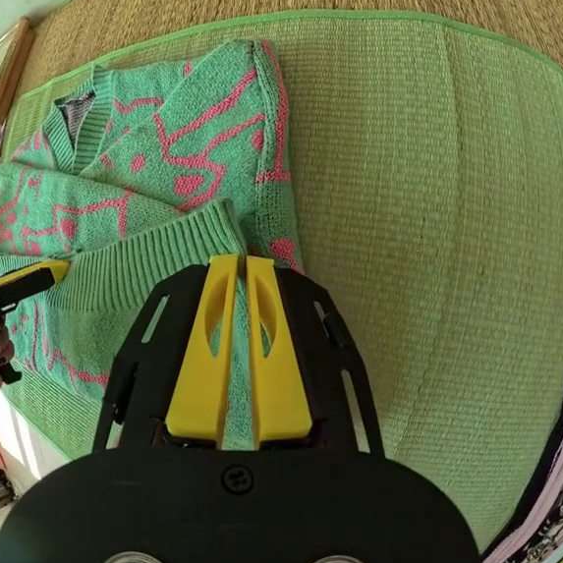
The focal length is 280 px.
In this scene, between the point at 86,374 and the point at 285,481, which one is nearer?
the point at 285,481

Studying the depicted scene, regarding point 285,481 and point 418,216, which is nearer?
point 285,481

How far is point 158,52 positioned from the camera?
298 millimetres

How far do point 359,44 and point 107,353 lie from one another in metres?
0.478

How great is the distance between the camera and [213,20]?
27.6 centimetres

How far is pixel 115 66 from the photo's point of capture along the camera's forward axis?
1.033ft

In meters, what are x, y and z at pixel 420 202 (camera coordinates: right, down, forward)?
(0.136, -0.073, 0.245)

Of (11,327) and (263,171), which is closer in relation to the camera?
(263,171)

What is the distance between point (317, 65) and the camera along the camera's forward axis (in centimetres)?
25.6

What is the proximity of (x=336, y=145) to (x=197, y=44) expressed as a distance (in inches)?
10.07

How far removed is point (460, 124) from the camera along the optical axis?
22.4cm

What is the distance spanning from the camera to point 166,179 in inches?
11.32

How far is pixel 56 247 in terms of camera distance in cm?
32.5

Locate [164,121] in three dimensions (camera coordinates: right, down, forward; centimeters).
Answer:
(-13.6, -19.3, 27.7)

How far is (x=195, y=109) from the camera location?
0.862 ft

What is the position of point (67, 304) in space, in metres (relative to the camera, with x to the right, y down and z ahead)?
(-0.289, 0.035, 0.302)

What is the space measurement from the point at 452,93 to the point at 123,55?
1.593 feet

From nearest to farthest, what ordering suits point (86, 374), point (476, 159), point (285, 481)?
1. point (285, 481)
2. point (476, 159)
3. point (86, 374)

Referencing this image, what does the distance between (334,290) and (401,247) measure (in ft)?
0.255

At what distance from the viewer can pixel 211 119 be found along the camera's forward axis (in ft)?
0.851

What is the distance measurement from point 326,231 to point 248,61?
7.54 inches

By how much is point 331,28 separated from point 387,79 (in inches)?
3.95

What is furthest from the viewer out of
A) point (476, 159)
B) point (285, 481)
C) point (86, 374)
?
point (86, 374)
